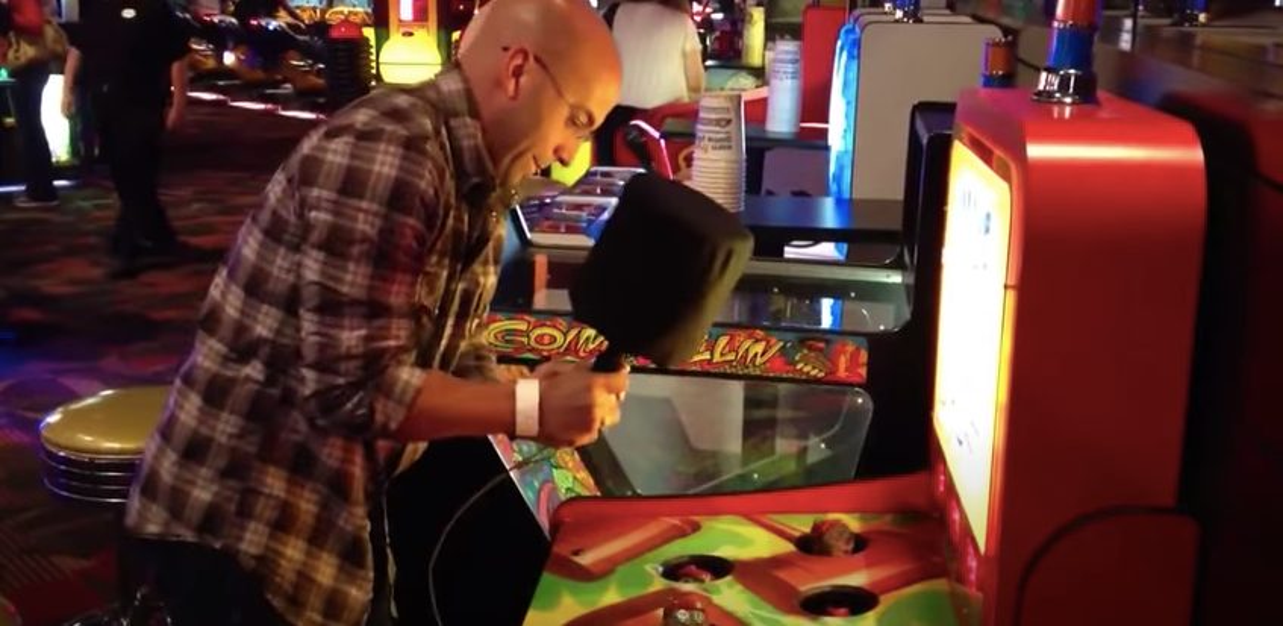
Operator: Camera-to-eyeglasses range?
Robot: About 7.8 ft.
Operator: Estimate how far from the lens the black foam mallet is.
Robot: About 7.4 ft.
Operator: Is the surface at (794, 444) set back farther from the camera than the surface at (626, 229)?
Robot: Yes.
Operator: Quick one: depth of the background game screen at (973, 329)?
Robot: About 7.6 ft.
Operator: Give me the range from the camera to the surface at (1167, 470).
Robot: About 6.9 ft.
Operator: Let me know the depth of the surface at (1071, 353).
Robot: About 6.8 ft.
